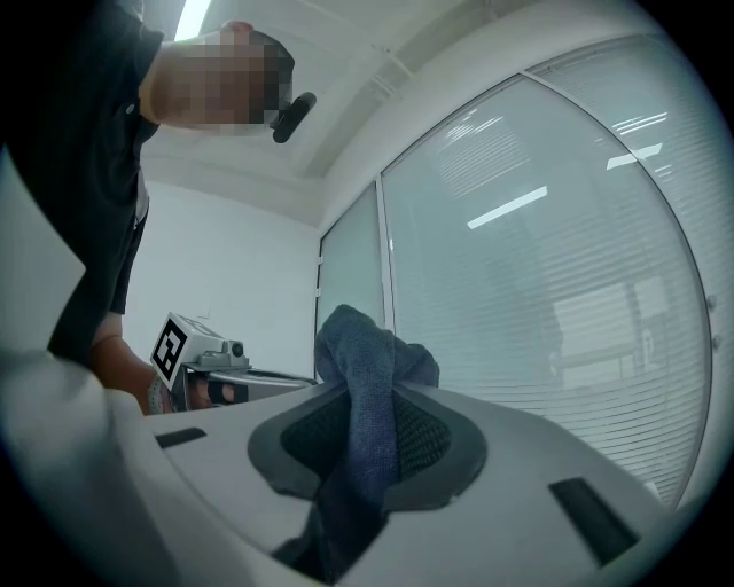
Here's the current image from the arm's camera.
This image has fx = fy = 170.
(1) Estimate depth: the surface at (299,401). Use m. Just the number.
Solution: 0.072
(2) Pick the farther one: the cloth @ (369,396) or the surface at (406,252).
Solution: surface at (406,252)
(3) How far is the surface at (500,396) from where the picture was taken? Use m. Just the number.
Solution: 0.391
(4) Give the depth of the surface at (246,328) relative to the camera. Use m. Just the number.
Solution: 1.186
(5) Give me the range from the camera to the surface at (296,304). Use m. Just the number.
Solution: 1.491
